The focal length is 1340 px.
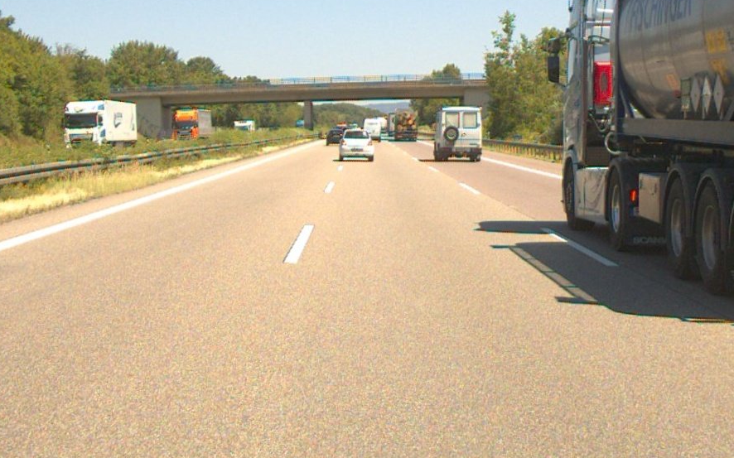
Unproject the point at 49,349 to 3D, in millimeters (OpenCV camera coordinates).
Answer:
(-2257, 812, 9642)

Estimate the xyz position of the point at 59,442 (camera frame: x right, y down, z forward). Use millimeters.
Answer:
(-1525, 1008, 6769)

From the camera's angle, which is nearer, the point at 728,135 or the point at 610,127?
the point at 728,135

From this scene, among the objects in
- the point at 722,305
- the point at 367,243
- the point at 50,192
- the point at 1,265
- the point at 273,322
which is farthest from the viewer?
the point at 50,192

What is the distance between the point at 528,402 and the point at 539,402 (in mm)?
74

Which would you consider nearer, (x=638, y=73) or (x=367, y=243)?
(x=638, y=73)

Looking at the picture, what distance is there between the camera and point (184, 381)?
27.4ft

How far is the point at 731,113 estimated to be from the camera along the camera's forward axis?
40.0 ft

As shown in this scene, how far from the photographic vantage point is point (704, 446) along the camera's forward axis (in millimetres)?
6726

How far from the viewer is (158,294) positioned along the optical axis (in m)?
12.9

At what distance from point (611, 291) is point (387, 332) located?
3504 millimetres

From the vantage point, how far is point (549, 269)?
603 inches

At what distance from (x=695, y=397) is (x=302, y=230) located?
13.1 m

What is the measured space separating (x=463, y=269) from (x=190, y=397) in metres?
7.59

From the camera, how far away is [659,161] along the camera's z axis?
778 inches

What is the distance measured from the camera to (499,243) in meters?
18.6

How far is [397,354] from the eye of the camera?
950 centimetres

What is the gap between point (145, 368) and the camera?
8.89m

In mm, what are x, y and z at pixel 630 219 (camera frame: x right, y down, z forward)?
(3336, -108, 16965)

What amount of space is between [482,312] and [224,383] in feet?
12.3

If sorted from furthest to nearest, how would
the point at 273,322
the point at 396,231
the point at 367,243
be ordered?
the point at 396,231
the point at 367,243
the point at 273,322

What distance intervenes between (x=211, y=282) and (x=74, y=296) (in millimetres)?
1651

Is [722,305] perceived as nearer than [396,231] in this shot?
Yes
